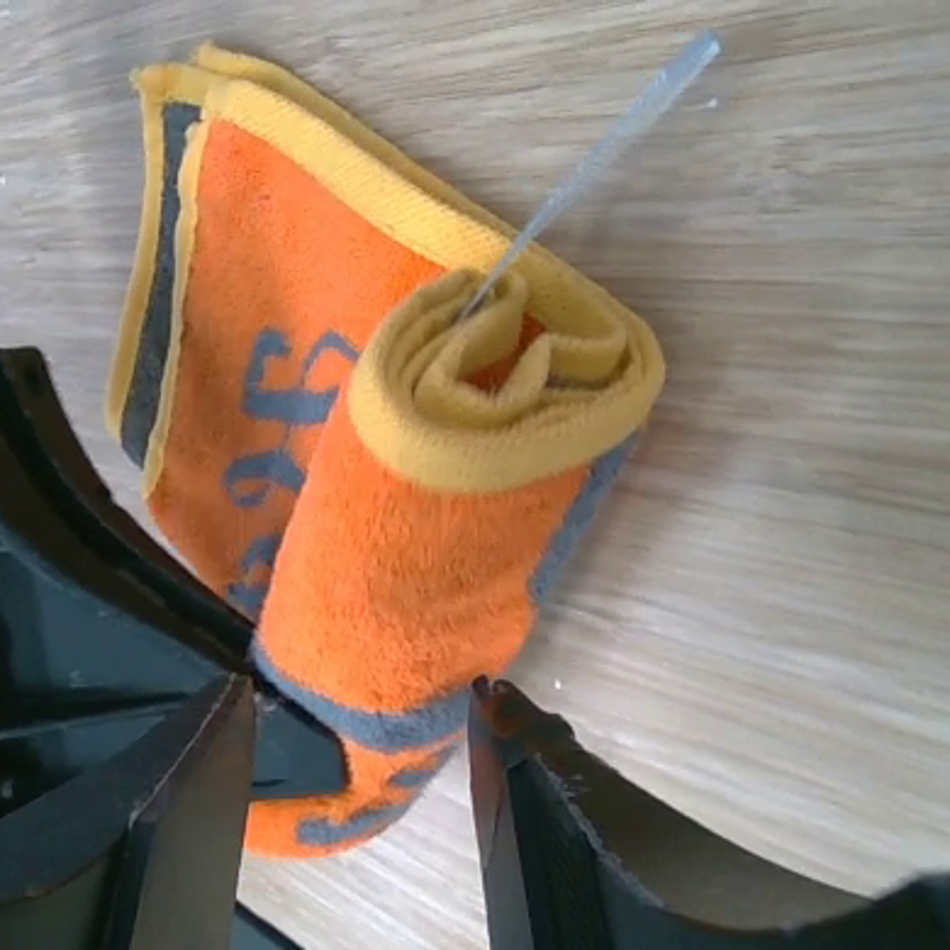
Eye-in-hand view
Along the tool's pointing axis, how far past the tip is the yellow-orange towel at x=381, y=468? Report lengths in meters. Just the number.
0.031
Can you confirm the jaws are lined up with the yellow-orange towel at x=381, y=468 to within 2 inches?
yep
